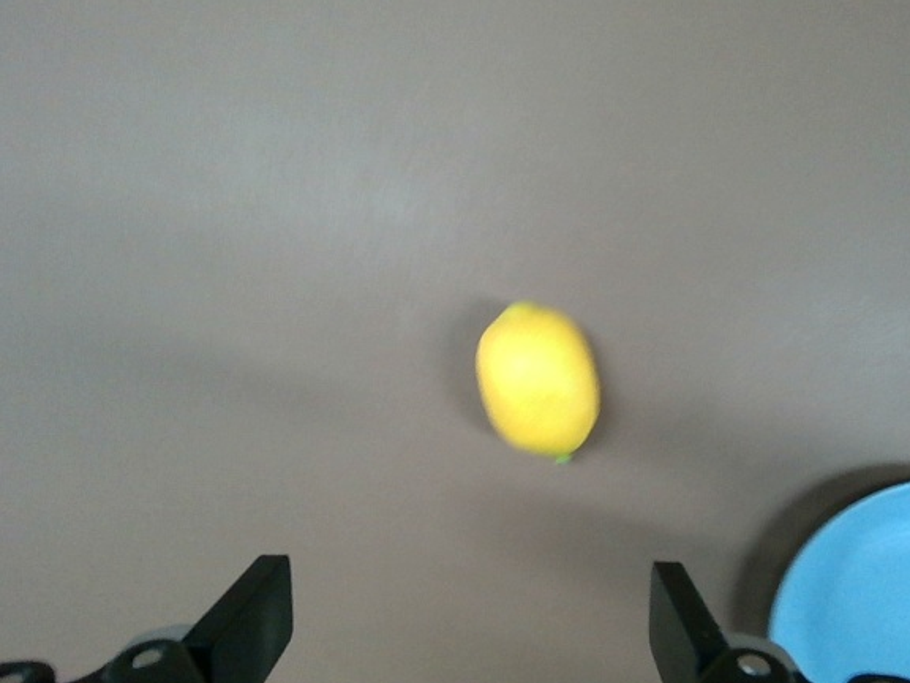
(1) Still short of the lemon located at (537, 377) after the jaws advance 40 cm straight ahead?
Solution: No.
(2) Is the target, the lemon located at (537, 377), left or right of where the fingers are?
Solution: Right.
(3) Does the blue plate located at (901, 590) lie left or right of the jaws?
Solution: Right.
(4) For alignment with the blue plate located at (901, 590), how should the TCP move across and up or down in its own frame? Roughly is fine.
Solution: Right by 25 cm / down by 9 cm.
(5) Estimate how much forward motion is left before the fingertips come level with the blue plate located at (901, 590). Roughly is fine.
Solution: 20 cm.
